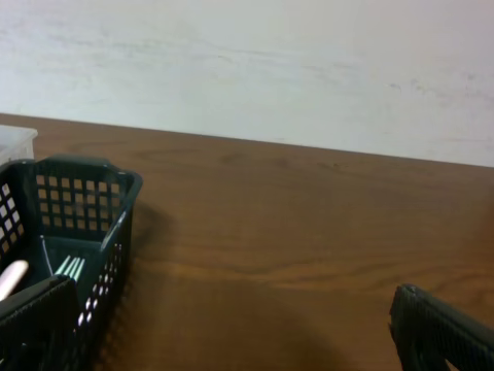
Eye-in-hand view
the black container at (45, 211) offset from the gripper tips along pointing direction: 21.4 centimeters.
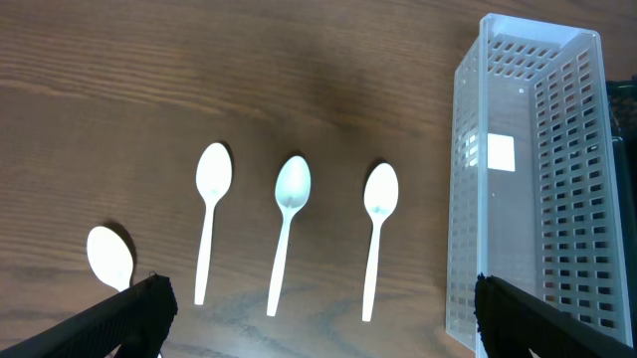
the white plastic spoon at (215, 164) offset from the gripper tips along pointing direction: 24.9 centimeters.
